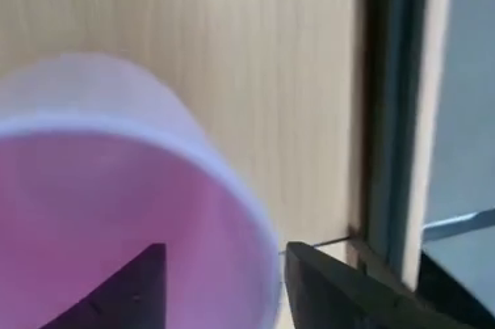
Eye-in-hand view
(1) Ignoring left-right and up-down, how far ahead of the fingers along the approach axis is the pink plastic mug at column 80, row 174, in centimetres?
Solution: ~6.5 centimetres.
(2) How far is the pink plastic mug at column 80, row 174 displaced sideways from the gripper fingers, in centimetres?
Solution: Left 5.2 centimetres.
